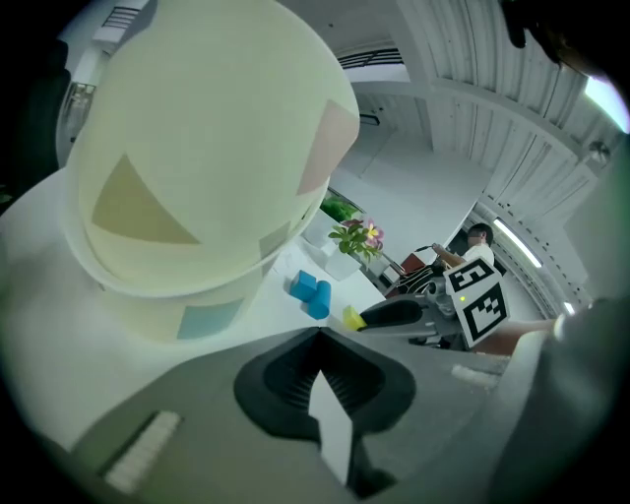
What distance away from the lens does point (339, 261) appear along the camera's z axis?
12.64 inches

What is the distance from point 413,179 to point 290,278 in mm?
2685

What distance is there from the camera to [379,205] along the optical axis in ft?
7.65

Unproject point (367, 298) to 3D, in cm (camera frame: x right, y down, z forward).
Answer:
(13.2, 11.6, 36.6)

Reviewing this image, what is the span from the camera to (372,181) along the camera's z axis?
7.872 ft

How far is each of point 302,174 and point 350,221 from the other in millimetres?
273

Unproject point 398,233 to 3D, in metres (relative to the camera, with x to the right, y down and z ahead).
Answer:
(1.275, -0.321, 2.150)

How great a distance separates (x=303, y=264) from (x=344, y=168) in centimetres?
303.5

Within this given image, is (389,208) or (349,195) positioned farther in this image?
(349,195)

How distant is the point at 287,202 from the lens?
6.6 centimetres

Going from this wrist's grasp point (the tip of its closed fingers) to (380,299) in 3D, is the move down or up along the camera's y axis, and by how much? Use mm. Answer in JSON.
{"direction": "down", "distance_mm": 83}

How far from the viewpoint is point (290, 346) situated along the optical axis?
74 millimetres

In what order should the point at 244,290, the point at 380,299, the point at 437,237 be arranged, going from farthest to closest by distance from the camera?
the point at 437,237 > the point at 380,299 > the point at 244,290

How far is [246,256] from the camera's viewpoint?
2.69 inches

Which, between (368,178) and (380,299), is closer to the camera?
(380,299)

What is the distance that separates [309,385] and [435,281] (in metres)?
0.20

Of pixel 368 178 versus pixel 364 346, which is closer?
pixel 364 346

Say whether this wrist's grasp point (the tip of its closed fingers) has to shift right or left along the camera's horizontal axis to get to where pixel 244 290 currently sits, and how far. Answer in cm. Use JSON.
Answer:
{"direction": "left", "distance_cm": 5.8}

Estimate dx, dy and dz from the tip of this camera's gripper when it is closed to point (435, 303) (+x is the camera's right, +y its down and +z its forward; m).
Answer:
(0.153, 0.014, 0.055)

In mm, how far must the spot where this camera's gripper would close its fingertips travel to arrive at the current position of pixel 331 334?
16

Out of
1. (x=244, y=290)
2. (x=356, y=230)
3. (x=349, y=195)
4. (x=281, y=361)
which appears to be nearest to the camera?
(x=281, y=361)

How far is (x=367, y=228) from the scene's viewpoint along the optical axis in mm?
293

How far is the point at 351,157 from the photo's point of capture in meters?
2.62

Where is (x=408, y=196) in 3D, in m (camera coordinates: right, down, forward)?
(1.449, -0.922, 2.061)

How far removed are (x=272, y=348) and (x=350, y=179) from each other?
304.9 centimetres

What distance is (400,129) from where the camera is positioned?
2038 mm

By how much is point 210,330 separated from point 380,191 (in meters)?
2.76
